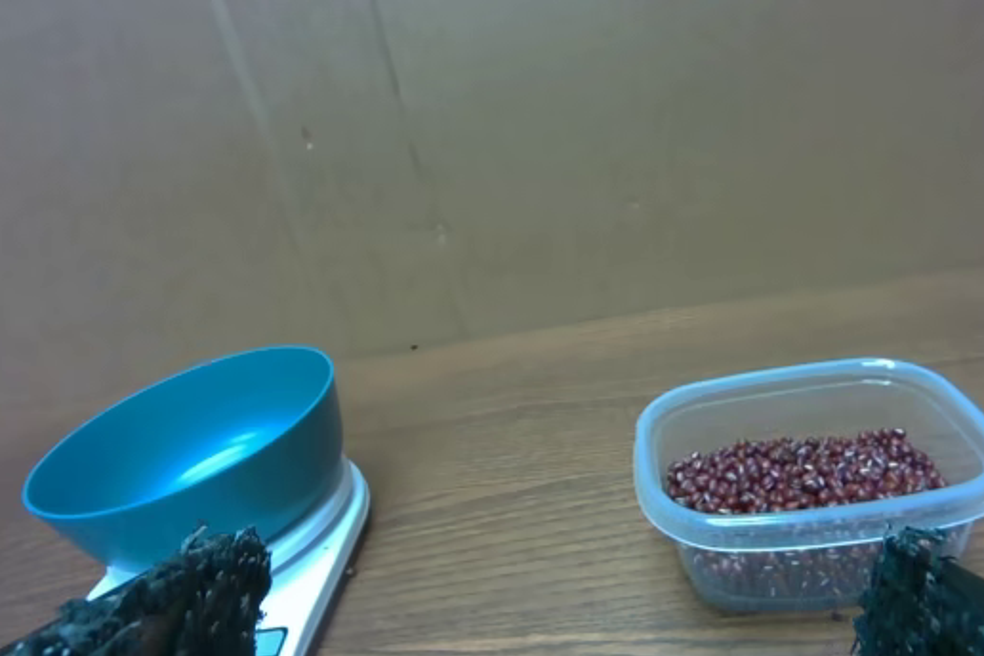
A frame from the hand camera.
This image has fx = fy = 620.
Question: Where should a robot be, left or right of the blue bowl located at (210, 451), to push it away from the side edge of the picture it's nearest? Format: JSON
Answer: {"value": "left"}

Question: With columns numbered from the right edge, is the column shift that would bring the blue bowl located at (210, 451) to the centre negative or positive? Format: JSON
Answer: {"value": "negative"}

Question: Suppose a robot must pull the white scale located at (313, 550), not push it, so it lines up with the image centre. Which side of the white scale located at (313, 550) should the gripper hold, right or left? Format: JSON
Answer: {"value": "right"}

